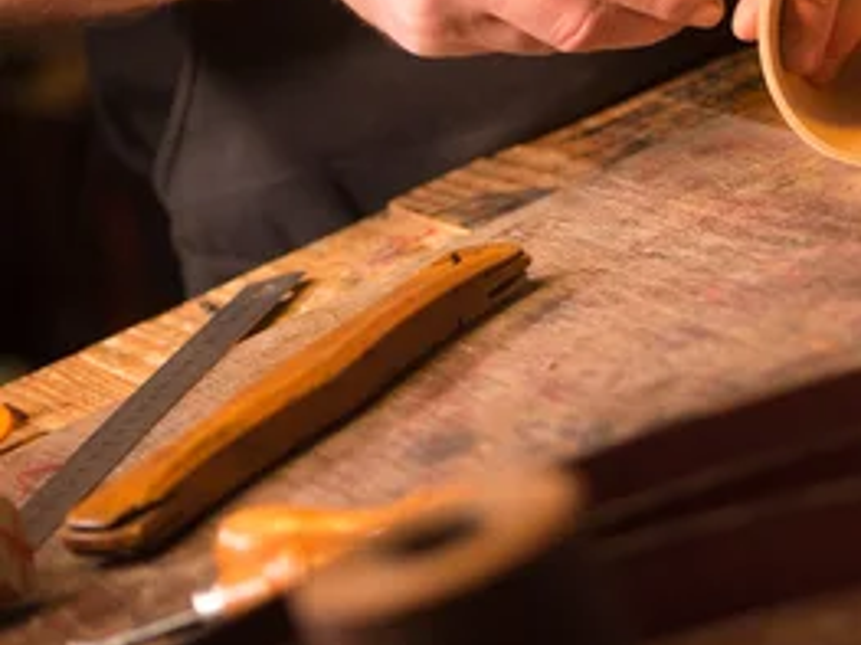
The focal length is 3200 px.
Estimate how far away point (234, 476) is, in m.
0.909
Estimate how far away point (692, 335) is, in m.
0.937
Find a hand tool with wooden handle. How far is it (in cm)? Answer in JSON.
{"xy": [289, 404], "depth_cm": 92.1}
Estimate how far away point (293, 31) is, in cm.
119.3
